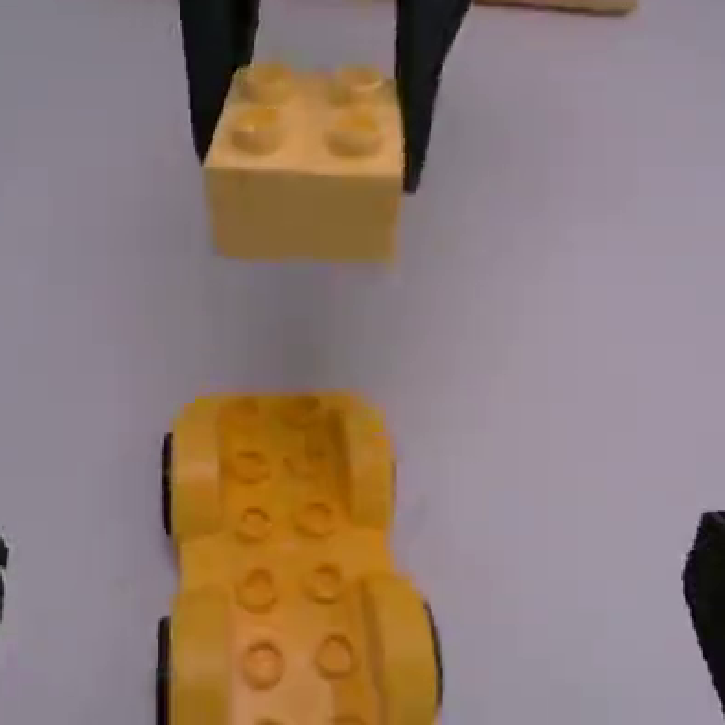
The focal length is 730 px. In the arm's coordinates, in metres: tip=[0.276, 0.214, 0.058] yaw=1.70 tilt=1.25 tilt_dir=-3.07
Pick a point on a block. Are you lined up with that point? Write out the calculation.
Block: pixel (308, 208)
Going straight down, the gripper lands at: (292, 719)
Error right in the image ≈ -0.010 m, ignoring height (the point only appears right of the landing spot because of the viewpoint)
Error up in the image ≈ 0.050 m
Image right, in the arm's axes = (cos(yaw), sin(yaw)) = (cos(1.70), sin(1.70)) = (-0.129, 0.992)
Image up, in the arm's axes = (-sin(yaw), cos(yaw)) = (-0.992, -0.129)
Move = error right · image right + error up · image up = -0.010 · (-0.129, 0.992) + 0.050 · (-0.992, -0.129) = (-0.048, -0.016) m
Target = tip + move = (0.276, 0.214) + (-0.048, -0.016) = (0.228, 0.198) m
Length of the move = √((-0.048)² + (-0.016)²) = 0.051 m
Lined up (within 0.02 m)? 0.051 ≥ 0.02, so no
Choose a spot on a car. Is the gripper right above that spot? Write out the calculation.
Car: pixel (289, 582)
Going straight down, the gripper lands at: (292, 719)
Error right in the image ≈ -0.002 m
Error up in the image ≈ 0.029 m
Image right, in the arm's axes = (cos(yaw), sin(yaw)) = (cos(1.70), sin(1.70)) = (-0.129, 0.992)
Image up, in the arm's axes = (-sin(yaw), cos(yaw)) = (-0.992, -0.129)
Move = error right · image right + error up · image up = -0.002 · (-0.129, 0.992) + 0.029 · (-0.992, -0.129) = (-0.029, -0.006) m
Target = tip + move = (0.276, 0.214) + (-0.029, -0.006) = (0.247, 0.208) m
Length of the move = √((-0.029)² + (-0.006)²) = 0.030 m
Lined up (within 0.02 m)? 0.030 ≥ 0.02, so no
